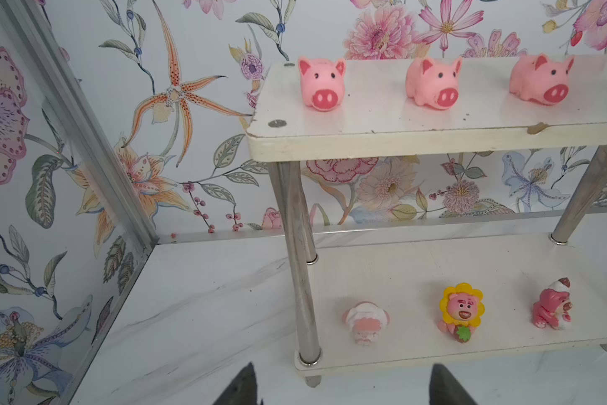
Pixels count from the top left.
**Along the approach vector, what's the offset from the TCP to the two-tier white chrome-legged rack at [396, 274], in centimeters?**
around 31.0 centimeters

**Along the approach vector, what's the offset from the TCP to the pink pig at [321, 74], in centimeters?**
around 14.6 centimeters

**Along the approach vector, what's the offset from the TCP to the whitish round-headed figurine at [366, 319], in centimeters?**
around 19.0 centimeters

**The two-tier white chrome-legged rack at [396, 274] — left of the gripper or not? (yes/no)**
no

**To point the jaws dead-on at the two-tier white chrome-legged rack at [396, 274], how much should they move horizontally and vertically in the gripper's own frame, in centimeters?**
8.5 centimeters to the right, 19.0 centimeters down

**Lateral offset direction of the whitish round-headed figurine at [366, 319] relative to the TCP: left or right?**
right

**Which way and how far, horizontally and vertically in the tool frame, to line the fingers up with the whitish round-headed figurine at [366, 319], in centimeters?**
2.6 centimeters to the right, 16.3 centimeters down

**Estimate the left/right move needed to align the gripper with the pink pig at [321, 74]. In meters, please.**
0.015 meters to the left

